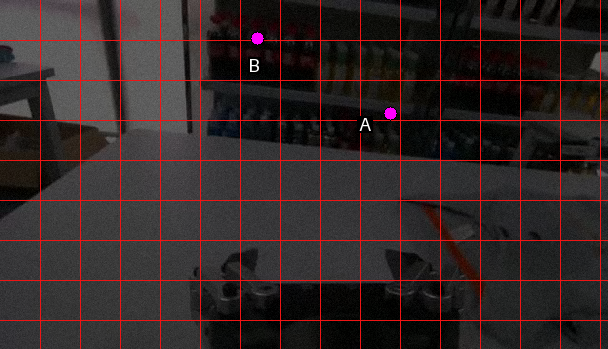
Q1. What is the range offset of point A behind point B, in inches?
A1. About 15.3 inches.

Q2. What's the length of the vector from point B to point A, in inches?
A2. Straight line: 30.2 inches.

